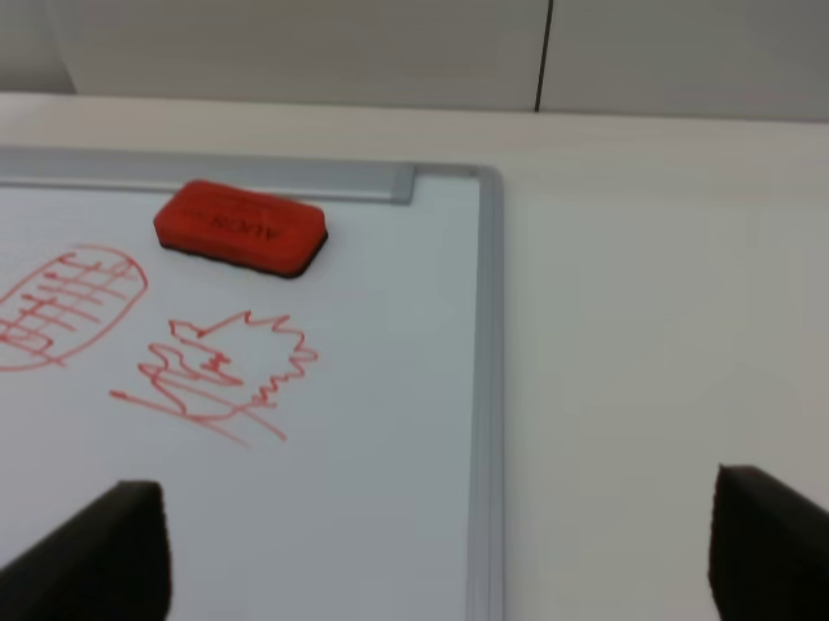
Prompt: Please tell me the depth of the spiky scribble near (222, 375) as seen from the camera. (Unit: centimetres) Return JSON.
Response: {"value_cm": 45.2}

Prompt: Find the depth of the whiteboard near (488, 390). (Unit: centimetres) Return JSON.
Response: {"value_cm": 44.2}

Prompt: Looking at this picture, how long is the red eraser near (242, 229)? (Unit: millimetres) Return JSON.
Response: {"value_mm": 110}

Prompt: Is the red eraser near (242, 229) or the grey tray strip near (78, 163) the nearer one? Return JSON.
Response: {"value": "red eraser"}

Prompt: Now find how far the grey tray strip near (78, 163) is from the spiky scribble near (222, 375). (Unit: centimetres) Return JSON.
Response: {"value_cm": 24.8}

